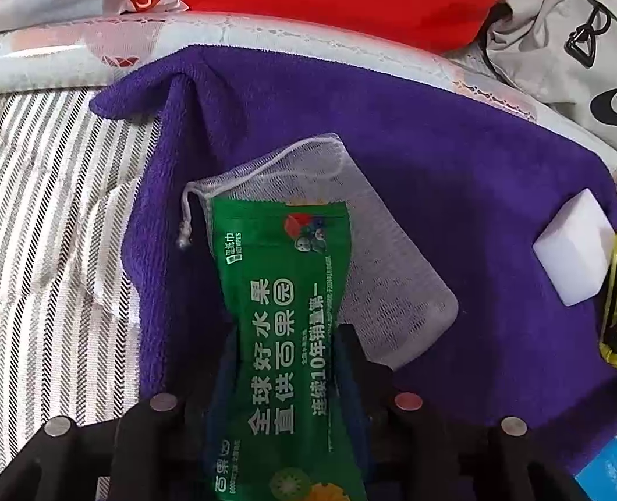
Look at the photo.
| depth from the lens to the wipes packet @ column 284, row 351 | 4.7 in |
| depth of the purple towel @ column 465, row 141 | 7.6 in |
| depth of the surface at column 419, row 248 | 6.7 in |
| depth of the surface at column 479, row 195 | 7.8 in |
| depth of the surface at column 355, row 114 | 6.7 in |
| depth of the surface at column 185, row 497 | 3.2 in |
